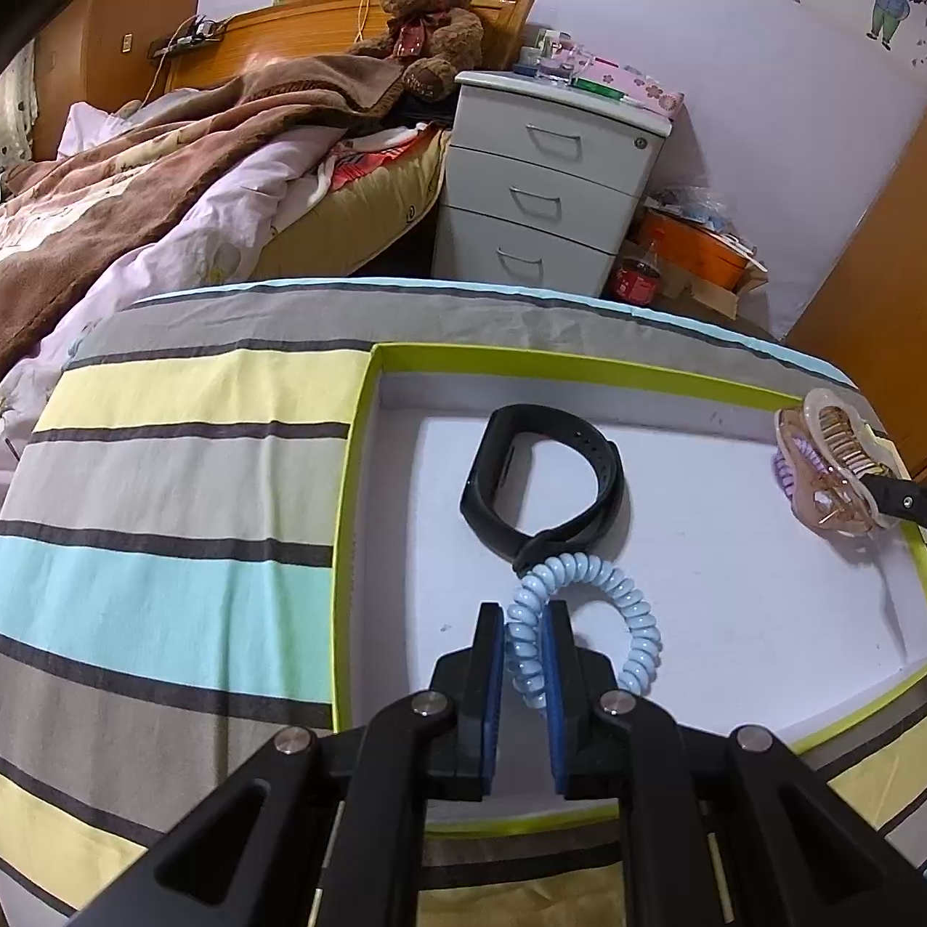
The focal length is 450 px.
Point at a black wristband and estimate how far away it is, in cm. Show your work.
Location: (585, 529)
Edges: (471, 468), (614, 519)
Span in pixels = sqrt((614 - 471)^2 + (519 - 468)^2) = 152 px
True span: about 5.1 cm
Depth = focal length * true span / span in pixels = 450 * 5.1 / 152 = 15.1 cm
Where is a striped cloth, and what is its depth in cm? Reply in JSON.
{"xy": [153, 611], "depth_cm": 10.9}
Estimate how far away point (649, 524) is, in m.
0.170
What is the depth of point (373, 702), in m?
0.113
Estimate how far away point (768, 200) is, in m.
0.891
